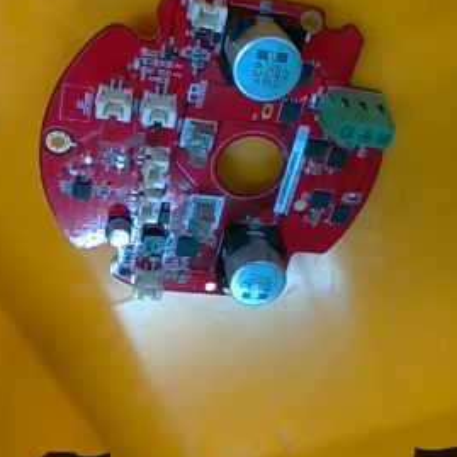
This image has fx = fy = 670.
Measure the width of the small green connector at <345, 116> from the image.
0.020 m
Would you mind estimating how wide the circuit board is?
My estimate is 0.085 m.
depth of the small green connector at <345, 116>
I'd estimate 0.165 m.
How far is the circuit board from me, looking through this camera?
0.169 m or so.
